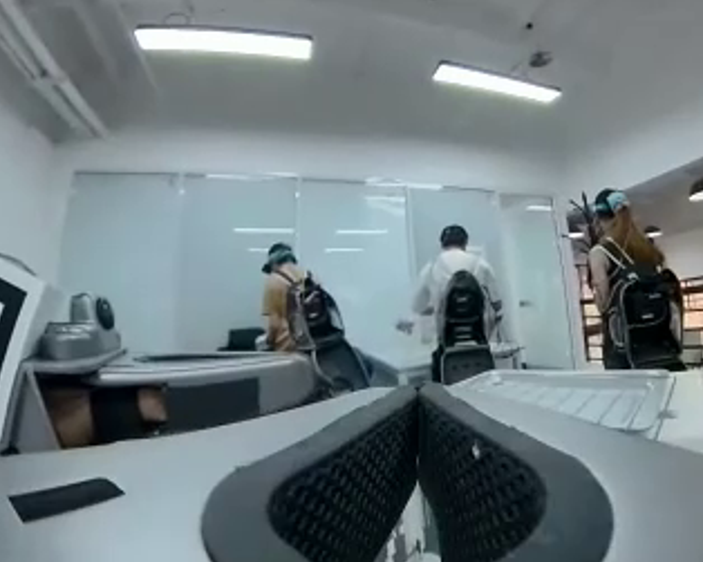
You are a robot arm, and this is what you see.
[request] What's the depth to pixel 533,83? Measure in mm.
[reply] 2284
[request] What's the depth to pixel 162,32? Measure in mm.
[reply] 1791
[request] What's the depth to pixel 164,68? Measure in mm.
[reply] 2771
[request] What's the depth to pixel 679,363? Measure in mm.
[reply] 972
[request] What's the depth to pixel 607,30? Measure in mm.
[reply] 2105
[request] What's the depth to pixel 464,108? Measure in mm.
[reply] 3364
